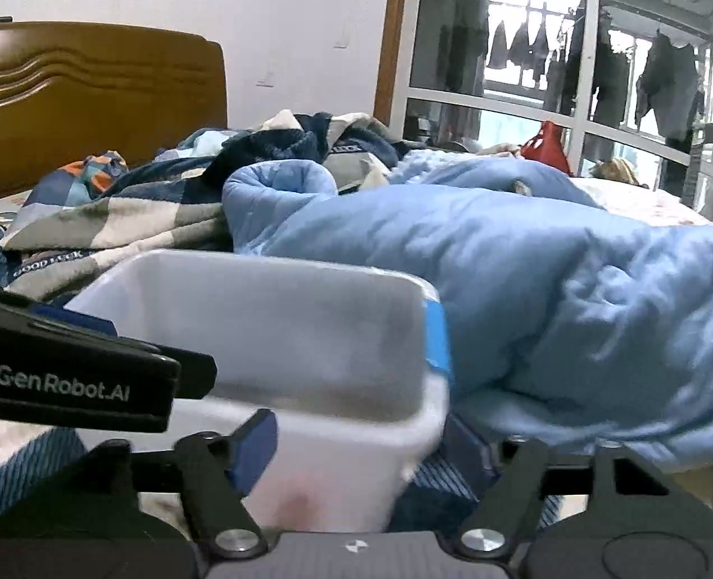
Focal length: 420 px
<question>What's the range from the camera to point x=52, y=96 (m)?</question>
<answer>Estimated at 0.963 m.</answer>
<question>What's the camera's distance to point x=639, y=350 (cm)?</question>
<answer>Around 30.0 cm.</answer>
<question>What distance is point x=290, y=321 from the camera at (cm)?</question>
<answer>Around 36.0 cm.</answer>
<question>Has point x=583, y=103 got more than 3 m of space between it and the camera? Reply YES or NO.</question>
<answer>NO.</answer>
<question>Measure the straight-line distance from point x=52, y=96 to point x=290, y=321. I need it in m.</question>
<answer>My estimate is 1.265 m.</answer>
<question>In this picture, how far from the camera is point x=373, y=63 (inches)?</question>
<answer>85.2 in.</answer>
